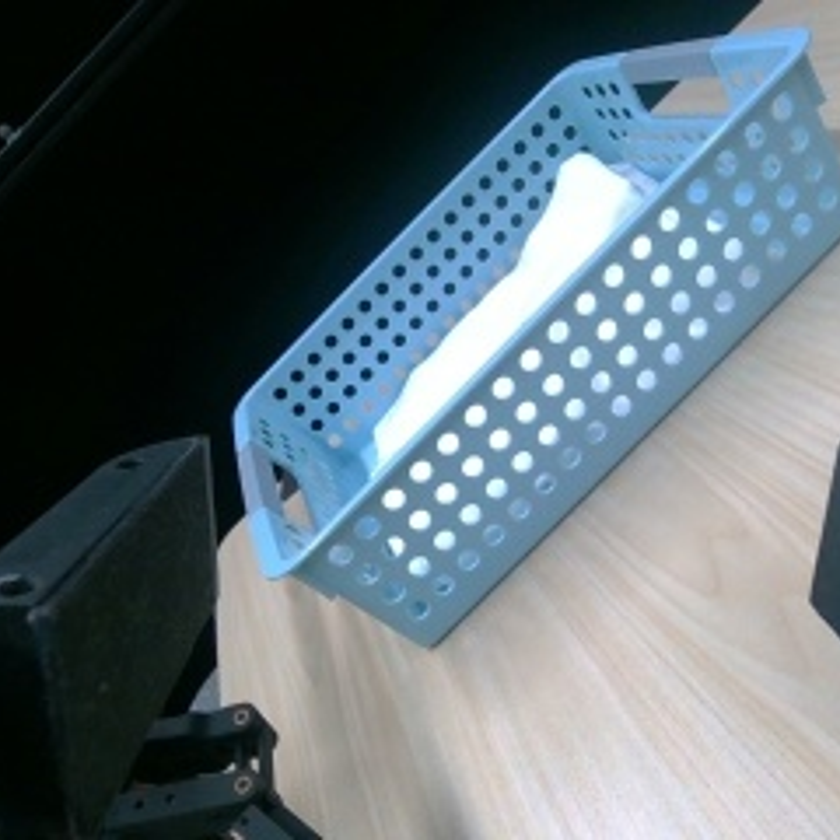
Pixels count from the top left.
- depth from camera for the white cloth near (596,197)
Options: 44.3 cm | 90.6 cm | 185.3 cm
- 44.3 cm
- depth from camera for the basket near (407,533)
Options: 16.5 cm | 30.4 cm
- 30.4 cm
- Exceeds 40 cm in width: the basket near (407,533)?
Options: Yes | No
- No
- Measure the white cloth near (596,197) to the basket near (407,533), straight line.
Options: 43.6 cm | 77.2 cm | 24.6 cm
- 24.6 cm
